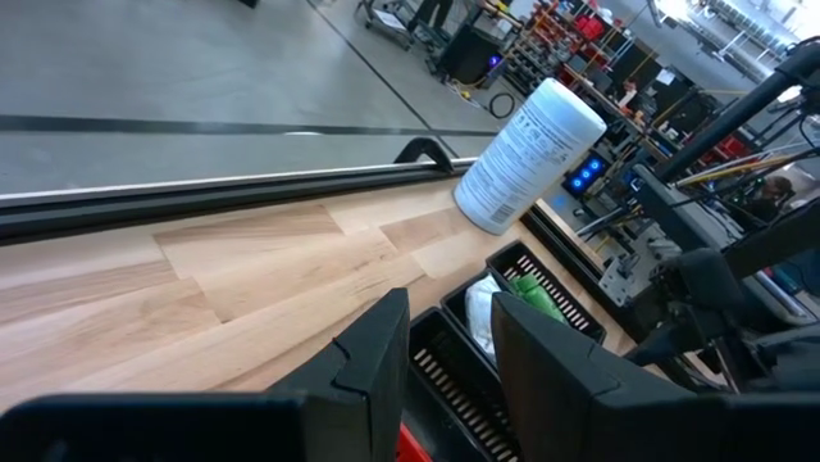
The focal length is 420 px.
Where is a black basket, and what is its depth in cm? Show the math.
Pixel: (514, 261)
Edge pixels: (500, 251), (605, 331)
Apparent span = √((605 - 500)² + (331 - 251)²) = 132 px
Physical span ≈ 16.0 cm
Distance from the camera = focal length · physical span / apparent span = 420 · 16.0 / 132 = 50.9 cm
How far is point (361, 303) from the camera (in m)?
0.381
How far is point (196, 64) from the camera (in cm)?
228.6
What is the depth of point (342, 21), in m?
4.374
